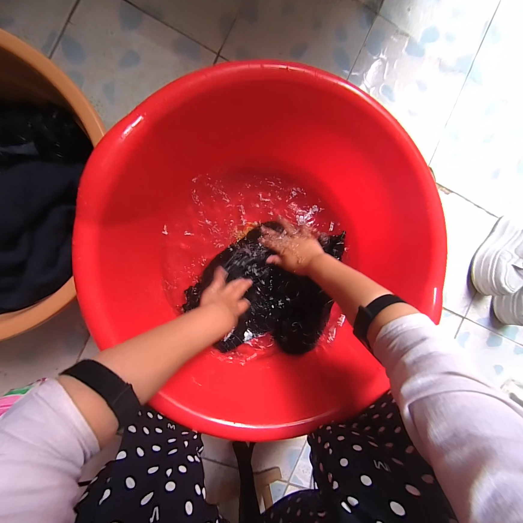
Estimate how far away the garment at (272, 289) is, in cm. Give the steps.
Endpoints: (182, 304), (333, 304)
Real span ≈ 32.9 cm
Span in pixels = 333 - 182 = 151 px
Focal length ≈ 220 px
Depth = focal length · real span / span in pixels = 220 · 32.9 / 151 = 47.9 cm
